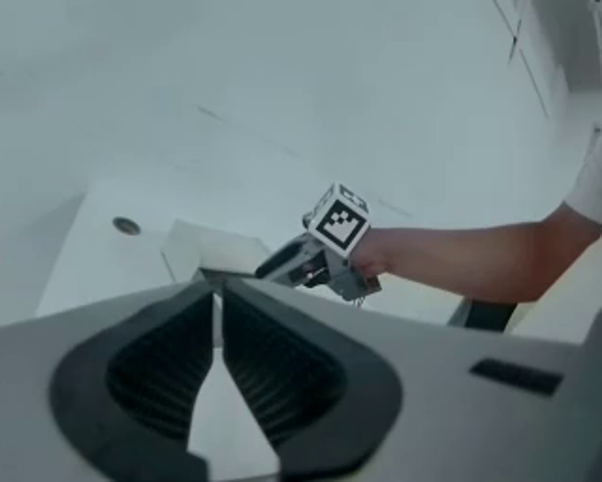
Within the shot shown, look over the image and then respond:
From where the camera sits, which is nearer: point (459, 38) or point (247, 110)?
point (247, 110)

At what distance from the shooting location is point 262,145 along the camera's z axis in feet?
2.31

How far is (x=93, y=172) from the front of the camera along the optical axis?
0.52 metres

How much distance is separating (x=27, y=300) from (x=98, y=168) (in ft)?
1.50

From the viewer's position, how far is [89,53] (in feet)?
1.27

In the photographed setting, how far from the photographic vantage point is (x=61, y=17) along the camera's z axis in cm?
31.3

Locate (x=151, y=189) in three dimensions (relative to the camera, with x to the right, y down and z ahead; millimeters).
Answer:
(-357, -111, 616)

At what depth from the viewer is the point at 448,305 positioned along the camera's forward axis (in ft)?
5.85

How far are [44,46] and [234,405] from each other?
2.414 feet

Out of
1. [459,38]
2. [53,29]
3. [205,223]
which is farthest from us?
[459,38]

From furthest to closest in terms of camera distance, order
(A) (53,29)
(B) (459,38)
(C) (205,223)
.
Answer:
1. (B) (459,38)
2. (C) (205,223)
3. (A) (53,29)

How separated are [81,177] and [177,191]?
9.41 inches

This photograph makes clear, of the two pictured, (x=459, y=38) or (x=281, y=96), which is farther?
(x=459, y=38)

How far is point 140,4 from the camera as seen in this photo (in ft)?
1.26

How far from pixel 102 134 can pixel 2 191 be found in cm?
29.5

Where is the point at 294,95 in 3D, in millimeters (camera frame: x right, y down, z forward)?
(-2, -370, 676)

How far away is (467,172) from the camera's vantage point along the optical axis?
4.187 feet

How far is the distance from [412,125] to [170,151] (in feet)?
2.66

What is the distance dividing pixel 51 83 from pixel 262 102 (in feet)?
1.67

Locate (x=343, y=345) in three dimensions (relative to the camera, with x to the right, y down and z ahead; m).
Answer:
(0.011, 0.026, 0.074)

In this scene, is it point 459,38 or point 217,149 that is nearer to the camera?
point 217,149

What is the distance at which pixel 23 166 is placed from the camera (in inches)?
16.89

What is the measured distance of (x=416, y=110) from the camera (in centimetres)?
92.7
